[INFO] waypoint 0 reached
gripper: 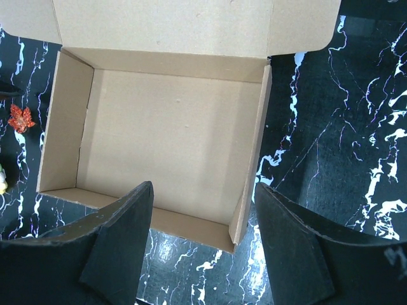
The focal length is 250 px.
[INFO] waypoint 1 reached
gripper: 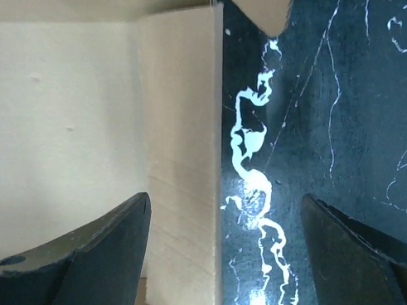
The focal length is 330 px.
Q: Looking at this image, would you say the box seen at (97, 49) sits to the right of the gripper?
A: no
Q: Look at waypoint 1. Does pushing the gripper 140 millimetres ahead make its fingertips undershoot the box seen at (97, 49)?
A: no
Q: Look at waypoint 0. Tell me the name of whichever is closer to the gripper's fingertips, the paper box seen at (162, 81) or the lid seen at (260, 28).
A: the lid
